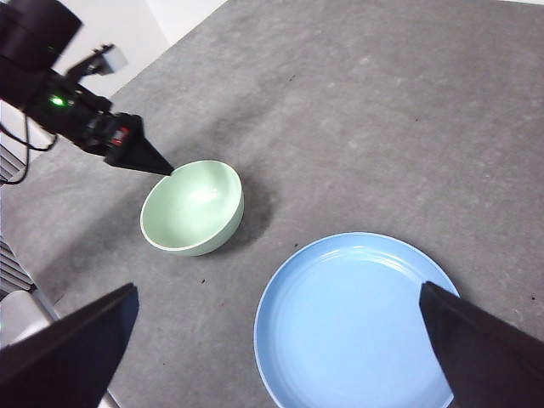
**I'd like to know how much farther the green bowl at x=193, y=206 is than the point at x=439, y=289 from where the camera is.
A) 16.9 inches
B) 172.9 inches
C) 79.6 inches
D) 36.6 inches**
A)

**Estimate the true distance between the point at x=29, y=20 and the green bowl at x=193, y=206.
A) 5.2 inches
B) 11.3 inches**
B)

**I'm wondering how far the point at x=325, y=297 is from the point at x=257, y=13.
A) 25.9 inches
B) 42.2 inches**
A)

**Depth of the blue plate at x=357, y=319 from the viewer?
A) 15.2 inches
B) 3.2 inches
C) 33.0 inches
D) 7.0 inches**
A)

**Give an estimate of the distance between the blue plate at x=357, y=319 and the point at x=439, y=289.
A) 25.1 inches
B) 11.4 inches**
B)

